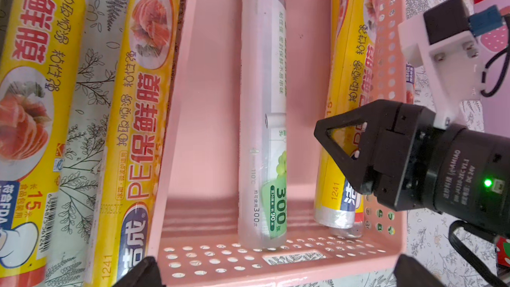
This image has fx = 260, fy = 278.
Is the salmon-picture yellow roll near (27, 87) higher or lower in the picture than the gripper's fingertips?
Higher
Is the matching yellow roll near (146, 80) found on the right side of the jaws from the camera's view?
No
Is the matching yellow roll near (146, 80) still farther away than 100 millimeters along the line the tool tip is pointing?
Yes
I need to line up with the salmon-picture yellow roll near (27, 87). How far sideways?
165 millimeters to the left
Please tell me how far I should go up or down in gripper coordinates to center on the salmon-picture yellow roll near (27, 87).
30 millimeters up
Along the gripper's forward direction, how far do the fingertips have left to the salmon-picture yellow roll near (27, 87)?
95 millimeters
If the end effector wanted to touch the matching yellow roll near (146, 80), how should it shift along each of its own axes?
108 millimeters to the left, 21 millimeters up, 132 millimeters forward
